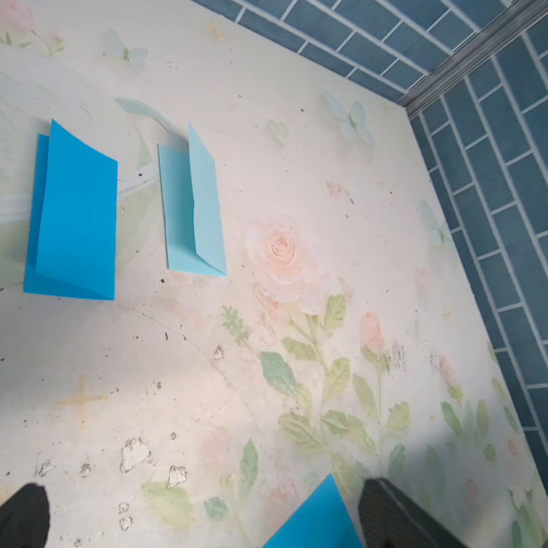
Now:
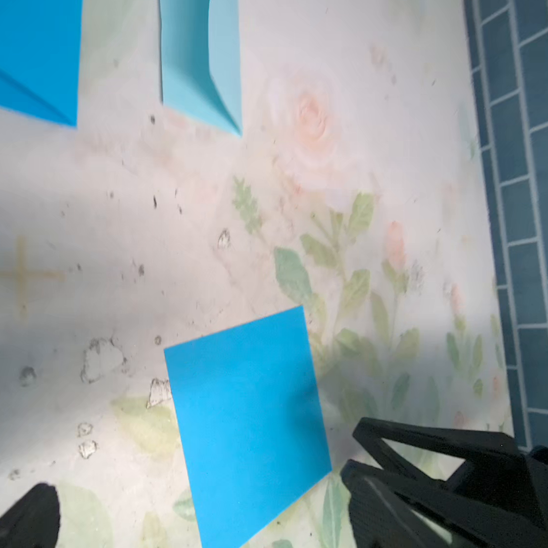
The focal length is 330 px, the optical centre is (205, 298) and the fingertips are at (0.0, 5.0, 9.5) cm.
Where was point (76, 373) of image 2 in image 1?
[117, 466]
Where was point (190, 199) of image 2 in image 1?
[191, 329]
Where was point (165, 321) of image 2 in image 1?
[177, 421]
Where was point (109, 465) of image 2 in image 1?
[141, 535]
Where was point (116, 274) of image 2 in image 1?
[141, 390]
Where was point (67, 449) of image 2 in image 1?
[111, 523]
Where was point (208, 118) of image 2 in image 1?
[201, 270]
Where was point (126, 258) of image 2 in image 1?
[148, 379]
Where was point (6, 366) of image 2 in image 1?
[73, 464]
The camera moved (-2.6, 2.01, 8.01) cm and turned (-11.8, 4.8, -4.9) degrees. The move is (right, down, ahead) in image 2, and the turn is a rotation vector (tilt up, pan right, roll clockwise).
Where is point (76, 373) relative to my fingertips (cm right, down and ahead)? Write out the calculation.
Match in image 1: (117, 466)
Lens distortion: small
With the camera's turn undone = (117, 466) rotated by (11.8, -4.8, 4.9) degrees = (84, 382)
Disparity in y = 382 - 373 = 9 px, too small to triangulate
Estimated depth ~ 15.2 cm
Right of the camera ~ -5.9 cm
Down from the camera ~ 3.2 cm
Offset = (right, down, depth) - fingertips = (-5.9, 3.2, 15.2) - (0.0, 5.0, 9.5) = (-5.9, -1.8, 5.7) cm
Would the fingertips close on that exact spot? no
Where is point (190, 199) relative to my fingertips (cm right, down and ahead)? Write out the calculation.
Match in image 1: (191, 329)
Lens distortion: small, but non-square pixels can throw off triangulation
Estimated depth ~ 19.6 cm
Right of the camera ~ -0.9 cm
Down from the camera ~ -5.5 cm
Offset = (right, down, depth) - fingertips = (-0.9, -5.5, 19.6) - (0.0, 5.0, 9.5) = (-0.9, -10.5, 10.1) cm
Would the fingertips close on that exact spot? no
